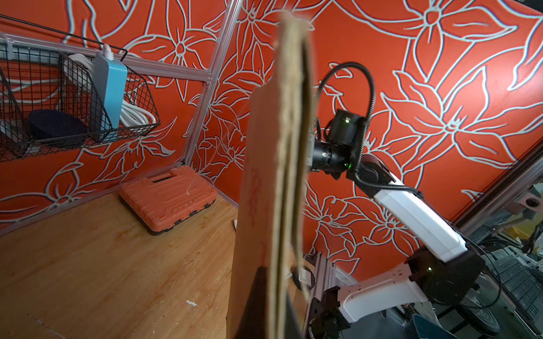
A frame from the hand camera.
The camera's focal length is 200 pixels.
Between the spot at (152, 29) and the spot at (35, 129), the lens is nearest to the spot at (35, 129).
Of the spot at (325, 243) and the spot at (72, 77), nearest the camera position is the spot at (72, 77).
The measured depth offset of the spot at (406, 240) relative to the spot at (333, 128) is 347 mm.
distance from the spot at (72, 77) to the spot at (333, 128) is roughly 513 mm
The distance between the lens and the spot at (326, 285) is 766 mm.
